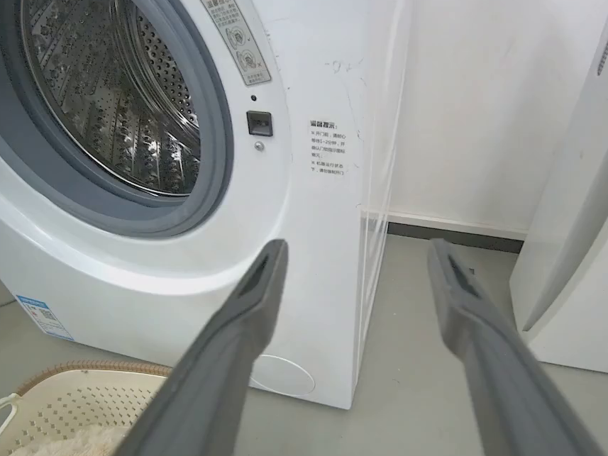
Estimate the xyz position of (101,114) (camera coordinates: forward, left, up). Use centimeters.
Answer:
(59.3, 31.9, 18.0)

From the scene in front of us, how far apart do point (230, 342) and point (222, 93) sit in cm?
29.5

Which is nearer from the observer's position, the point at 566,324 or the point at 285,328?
the point at 285,328

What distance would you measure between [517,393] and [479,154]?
79.8 cm

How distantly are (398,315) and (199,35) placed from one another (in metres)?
0.632

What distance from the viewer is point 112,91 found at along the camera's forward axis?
60.8 cm

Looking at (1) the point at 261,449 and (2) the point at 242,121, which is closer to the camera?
(2) the point at 242,121

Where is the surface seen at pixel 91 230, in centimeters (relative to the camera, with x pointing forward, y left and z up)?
(50.4, 28.3, -0.3)

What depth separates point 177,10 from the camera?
0.292 metres

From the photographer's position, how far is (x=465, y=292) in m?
0.085

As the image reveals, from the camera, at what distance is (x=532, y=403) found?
5.7 cm

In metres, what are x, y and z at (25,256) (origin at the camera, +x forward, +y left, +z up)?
(0.562, 0.413, -0.043)

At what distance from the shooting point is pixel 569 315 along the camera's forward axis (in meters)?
0.510

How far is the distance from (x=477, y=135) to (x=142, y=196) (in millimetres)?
658

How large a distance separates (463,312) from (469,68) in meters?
0.729

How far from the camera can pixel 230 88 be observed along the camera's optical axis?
1.037ft

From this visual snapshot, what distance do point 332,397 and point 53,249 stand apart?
1.531 ft

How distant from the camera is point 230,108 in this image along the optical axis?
327 mm

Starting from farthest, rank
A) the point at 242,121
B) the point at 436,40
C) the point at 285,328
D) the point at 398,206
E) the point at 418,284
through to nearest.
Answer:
1. the point at 398,206
2. the point at 418,284
3. the point at 436,40
4. the point at 285,328
5. the point at 242,121

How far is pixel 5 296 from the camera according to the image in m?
0.864

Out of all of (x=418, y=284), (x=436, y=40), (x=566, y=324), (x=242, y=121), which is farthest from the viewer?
(x=418, y=284)

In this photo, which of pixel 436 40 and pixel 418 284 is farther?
pixel 418 284

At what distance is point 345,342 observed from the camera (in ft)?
1.472
